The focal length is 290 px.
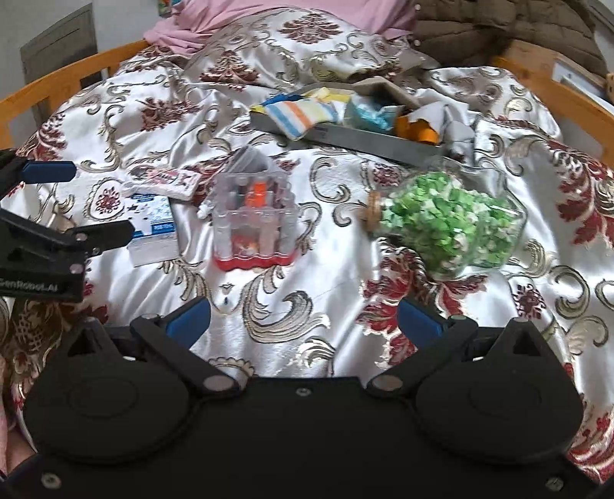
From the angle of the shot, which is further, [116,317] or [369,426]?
[116,317]

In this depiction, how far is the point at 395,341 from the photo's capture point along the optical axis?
0.247 m

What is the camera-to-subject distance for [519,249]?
291 millimetres

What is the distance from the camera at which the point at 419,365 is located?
0.205 ft

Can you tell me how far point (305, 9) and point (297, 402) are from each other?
1.169m

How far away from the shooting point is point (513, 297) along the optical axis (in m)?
0.262

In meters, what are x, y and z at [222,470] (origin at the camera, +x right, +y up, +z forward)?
(-0.014, -0.038, 0.034)

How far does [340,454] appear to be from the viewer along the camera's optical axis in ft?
0.126

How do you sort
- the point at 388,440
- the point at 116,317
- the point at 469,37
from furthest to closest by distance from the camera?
the point at 469,37
the point at 116,317
the point at 388,440

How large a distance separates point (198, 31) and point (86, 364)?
3.567 ft

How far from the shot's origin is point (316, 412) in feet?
0.161

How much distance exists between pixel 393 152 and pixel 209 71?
565mm

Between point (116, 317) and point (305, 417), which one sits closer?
point (305, 417)

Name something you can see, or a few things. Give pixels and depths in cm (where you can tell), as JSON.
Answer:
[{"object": "printed pouch", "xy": [169, 180]}, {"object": "grey tray", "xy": [365, 138], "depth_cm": 40.3}, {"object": "striped cloth", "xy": [303, 113]}, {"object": "tissue pack", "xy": [154, 227]}]

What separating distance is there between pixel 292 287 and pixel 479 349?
223 millimetres

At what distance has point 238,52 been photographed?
2.153ft

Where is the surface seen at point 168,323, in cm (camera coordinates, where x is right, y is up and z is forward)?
(-5.2, -3.1, 9.3)

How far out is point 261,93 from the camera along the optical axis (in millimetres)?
615
